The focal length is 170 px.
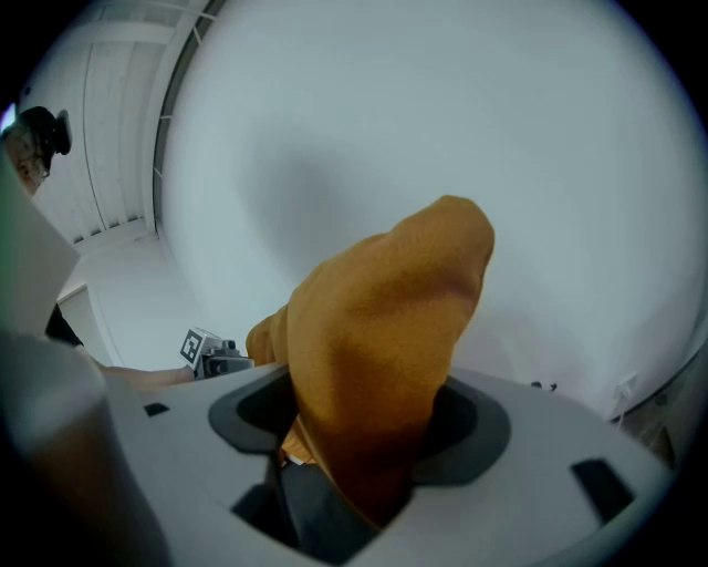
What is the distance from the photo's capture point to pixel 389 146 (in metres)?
0.209

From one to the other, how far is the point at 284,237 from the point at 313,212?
11.1cm

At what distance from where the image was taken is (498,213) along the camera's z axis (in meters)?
0.179

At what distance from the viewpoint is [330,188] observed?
10.94 inches

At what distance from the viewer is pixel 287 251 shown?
1.285 feet

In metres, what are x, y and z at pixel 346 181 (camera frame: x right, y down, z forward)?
(-0.014, -0.173, 0.260)

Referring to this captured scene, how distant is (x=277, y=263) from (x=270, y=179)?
0.210 meters

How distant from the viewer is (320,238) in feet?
1.086

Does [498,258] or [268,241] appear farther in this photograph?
[268,241]

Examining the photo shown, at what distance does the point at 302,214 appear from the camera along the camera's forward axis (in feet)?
1.072

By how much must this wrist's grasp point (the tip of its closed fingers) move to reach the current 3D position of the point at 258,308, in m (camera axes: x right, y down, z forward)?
(-0.349, 0.043, 0.456)

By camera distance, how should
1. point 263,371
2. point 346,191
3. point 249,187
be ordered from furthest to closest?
1. point 249,187
2. point 346,191
3. point 263,371

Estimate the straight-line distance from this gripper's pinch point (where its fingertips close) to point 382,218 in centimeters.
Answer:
22.6

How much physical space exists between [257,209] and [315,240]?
213 mm

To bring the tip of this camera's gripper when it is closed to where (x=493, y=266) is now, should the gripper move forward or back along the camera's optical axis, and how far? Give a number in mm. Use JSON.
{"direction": "forward", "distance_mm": 101}

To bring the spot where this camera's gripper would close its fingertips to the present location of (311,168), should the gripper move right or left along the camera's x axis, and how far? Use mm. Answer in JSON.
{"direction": "left", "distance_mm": 76}

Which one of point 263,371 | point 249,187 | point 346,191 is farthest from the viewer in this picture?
point 249,187

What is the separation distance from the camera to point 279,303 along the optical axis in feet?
1.593

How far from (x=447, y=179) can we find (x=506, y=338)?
0.283 meters

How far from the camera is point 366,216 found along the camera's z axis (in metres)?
0.270

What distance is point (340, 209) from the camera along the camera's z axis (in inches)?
11.27

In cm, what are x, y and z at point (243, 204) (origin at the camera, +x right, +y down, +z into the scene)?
(-32.0, -22.5, 40.5)

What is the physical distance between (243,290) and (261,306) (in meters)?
0.111

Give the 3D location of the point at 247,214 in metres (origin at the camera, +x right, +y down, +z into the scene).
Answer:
(-0.310, -0.196, 0.413)

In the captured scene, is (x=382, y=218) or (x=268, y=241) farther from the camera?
(x=268, y=241)

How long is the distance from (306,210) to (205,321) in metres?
1.394

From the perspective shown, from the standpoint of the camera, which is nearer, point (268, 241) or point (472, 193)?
point (472, 193)
